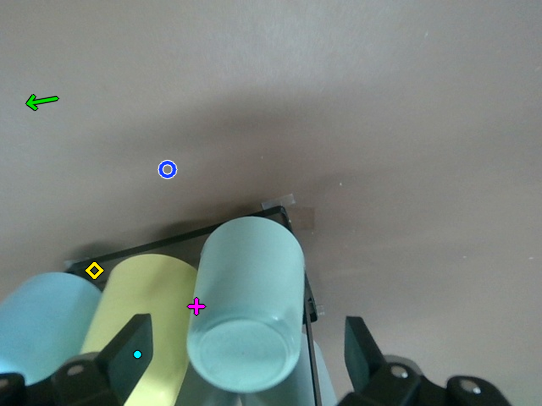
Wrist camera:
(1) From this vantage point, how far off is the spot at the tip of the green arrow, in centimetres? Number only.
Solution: 27.0
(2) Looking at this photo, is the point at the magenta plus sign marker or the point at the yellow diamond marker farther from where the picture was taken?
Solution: point at the yellow diamond marker
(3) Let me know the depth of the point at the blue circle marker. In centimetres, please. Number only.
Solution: 29.1
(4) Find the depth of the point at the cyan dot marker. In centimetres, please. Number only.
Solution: 13.5
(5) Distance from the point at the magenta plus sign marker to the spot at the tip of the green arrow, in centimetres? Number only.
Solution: 23.4
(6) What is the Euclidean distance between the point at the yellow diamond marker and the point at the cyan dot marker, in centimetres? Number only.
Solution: 22.3
